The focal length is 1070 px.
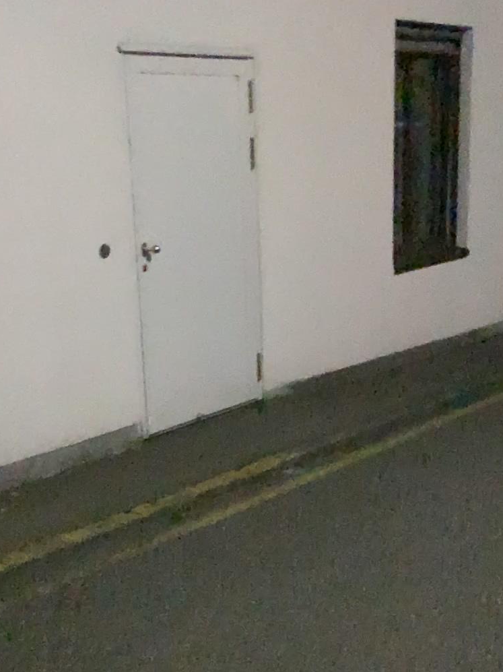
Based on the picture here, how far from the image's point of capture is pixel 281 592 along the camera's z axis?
13.0 ft

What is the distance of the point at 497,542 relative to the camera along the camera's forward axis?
4.42 meters

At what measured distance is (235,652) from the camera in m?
3.46

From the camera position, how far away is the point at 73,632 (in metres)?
3.68

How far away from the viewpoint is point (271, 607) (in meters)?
3.83
